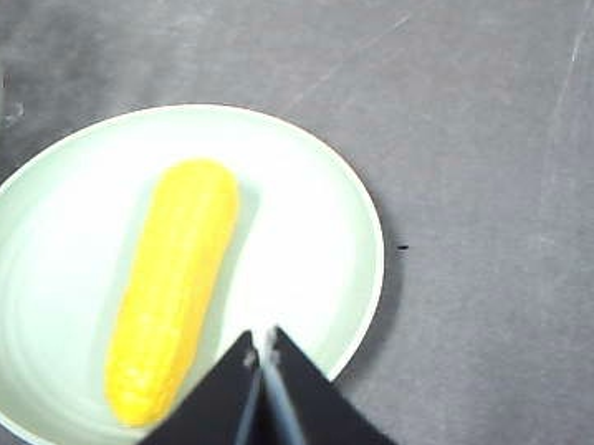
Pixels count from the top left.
> Tell me how long the corn at pixel x=189, y=224 is, end to end. [m]
Along its longest axis, the corn at pixel x=189, y=224 measures 0.128 m.
> need width of the corn at pixel x=189, y=224
[m]
In reality, the corn at pixel x=189, y=224 is 0.038 m wide.
> How far do you reckon the plate at pixel x=42, y=263 is from the corn at pixel x=189, y=224, in m?
In the real scene, the plate at pixel x=42, y=263 and the corn at pixel x=189, y=224 are separated by 0.086 m, point to point.
> How far into the scene is the plate at pixel x=42, y=263, counting from the camera, in m?
The plate at pixel x=42, y=263 sits 0.370 m from the camera.
